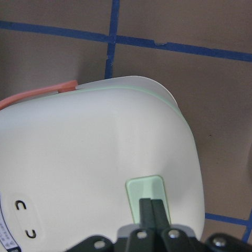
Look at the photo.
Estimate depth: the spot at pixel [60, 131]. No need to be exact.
163 mm from the camera.
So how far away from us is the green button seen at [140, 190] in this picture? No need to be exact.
About 165 mm from the camera.
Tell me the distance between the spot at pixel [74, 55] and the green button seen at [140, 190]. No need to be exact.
~229 mm
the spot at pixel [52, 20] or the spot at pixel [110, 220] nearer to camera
That's the spot at pixel [110, 220].
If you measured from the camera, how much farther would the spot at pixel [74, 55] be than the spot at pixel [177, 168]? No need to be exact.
Close to 167 mm.
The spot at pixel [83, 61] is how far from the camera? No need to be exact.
Roughly 330 mm from the viewpoint.
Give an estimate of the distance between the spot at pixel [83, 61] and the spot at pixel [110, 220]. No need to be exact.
Somewhere around 224 mm.
